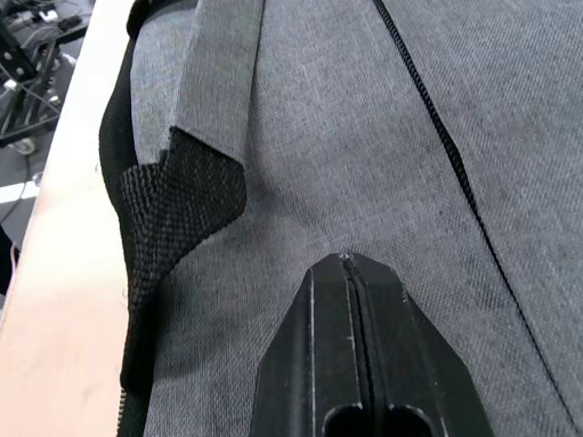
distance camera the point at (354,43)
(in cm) 12.1 centimeters, roughly.
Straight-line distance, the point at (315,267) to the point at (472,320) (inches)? I get 1.2 inches.
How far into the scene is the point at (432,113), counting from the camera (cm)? 10.3 centimeters from the camera.
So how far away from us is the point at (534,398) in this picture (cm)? 7.3 centimeters from the camera.
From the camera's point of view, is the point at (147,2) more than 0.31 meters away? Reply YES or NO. NO
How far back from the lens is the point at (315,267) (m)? It's about 0.081 meters away.
